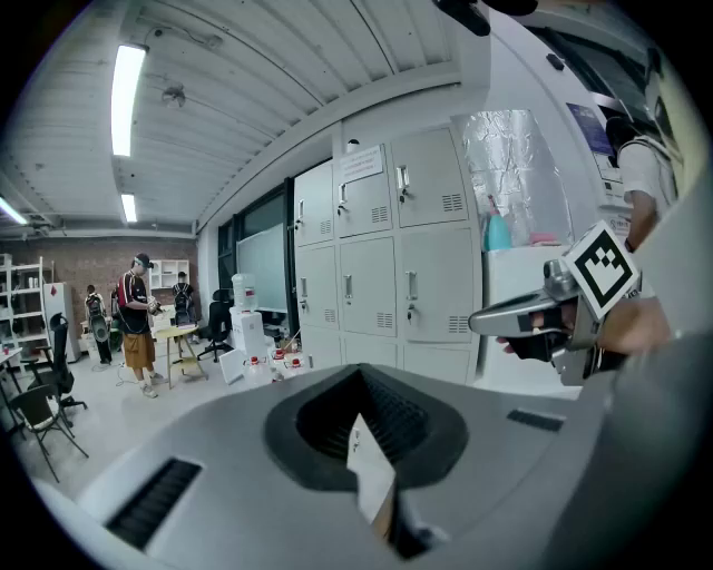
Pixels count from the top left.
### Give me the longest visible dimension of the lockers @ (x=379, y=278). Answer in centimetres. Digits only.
41

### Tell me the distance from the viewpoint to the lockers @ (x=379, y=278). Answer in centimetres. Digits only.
70

